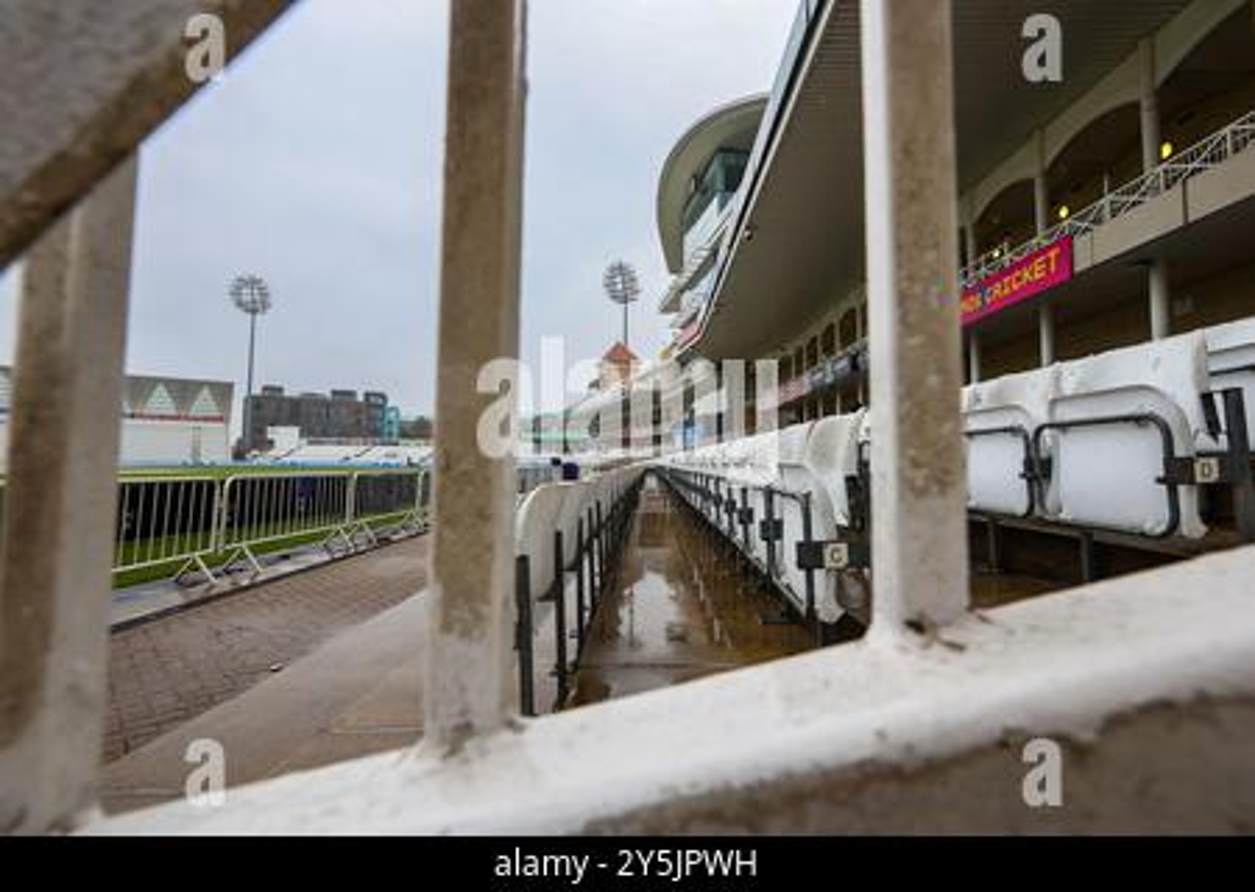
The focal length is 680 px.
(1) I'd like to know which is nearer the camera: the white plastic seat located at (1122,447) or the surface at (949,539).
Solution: the surface at (949,539)
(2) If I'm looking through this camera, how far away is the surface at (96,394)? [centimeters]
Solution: The depth is 81.0 centimeters.
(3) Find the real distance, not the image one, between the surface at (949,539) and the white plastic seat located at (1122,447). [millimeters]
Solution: Close to 1118 millimeters.
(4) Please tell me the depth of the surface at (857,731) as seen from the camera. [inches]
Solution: Approximately 30.0 inches.
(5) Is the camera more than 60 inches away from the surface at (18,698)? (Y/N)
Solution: N.
